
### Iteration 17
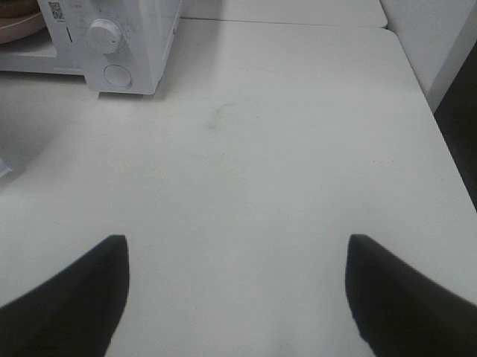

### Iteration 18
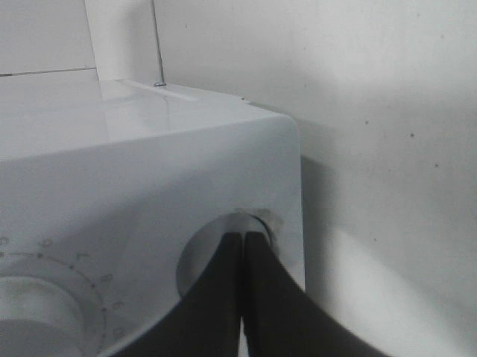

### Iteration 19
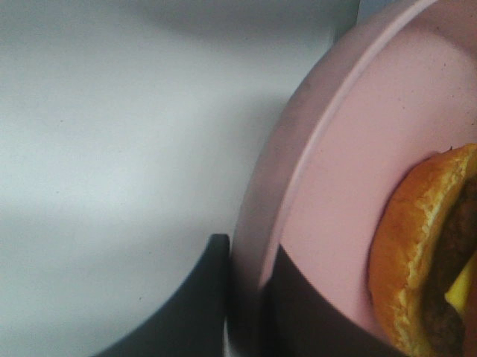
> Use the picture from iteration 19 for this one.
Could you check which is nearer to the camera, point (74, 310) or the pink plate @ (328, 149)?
The pink plate @ (328, 149).
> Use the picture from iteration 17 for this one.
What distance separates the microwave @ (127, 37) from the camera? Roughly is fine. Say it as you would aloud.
Forty-six centimetres.
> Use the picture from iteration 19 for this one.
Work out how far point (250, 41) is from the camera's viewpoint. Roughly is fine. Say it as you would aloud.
Twenty-four centimetres.
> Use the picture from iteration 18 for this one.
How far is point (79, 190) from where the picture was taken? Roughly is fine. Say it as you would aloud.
Nine centimetres.
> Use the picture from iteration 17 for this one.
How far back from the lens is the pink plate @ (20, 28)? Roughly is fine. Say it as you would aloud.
Fifty-one centimetres.
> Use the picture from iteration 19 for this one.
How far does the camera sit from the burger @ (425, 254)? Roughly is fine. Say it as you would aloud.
Fourteen centimetres.
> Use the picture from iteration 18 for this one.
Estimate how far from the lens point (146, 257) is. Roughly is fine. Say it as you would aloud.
Eleven centimetres.
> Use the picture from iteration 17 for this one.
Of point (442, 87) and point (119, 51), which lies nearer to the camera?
Point (119, 51).
